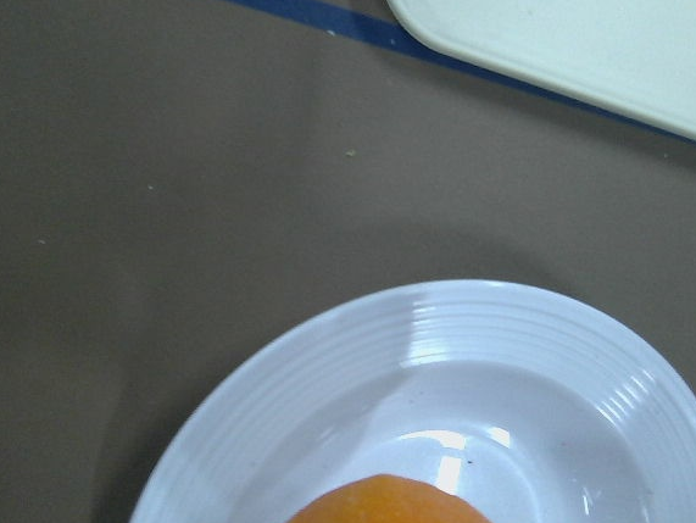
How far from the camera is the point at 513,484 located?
0.222m

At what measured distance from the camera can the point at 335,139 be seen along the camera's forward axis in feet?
0.688

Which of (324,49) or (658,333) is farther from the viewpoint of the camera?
(658,333)

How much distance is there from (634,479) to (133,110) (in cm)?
22.5

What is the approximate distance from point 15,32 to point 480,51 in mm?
161

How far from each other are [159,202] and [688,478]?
21.6 centimetres

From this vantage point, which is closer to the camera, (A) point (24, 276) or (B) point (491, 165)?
(A) point (24, 276)

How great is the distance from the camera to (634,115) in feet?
0.717

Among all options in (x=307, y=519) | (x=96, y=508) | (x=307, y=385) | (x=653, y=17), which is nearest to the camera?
(x=307, y=519)

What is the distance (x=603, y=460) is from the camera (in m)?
0.212

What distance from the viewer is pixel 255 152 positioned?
205 millimetres

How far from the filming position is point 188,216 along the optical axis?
0.664 ft

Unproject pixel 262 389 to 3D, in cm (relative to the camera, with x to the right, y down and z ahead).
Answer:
(-2.7, 4.0, 17.6)

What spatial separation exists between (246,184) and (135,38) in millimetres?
63

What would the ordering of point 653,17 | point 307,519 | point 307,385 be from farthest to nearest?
point 653,17, point 307,385, point 307,519

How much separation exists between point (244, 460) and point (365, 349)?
0.170 ft

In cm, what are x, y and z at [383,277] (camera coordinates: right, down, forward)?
(1.3, 0.6, 21.5)

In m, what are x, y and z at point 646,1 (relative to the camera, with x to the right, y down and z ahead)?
(0.118, -0.103, 0.224)

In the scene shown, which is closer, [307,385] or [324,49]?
[307,385]

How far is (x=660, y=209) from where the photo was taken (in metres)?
0.233

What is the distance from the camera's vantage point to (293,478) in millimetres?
195

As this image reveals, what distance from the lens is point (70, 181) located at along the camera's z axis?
195 millimetres

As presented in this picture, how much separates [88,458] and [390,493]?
0.385 ft
